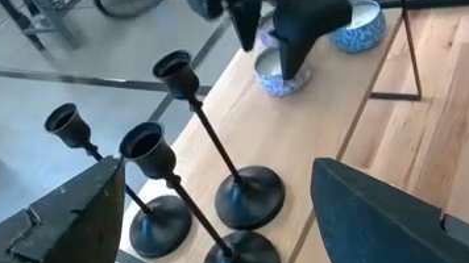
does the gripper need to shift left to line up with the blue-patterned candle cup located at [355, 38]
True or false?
False
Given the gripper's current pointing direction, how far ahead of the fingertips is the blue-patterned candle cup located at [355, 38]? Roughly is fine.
About 0.37 metres
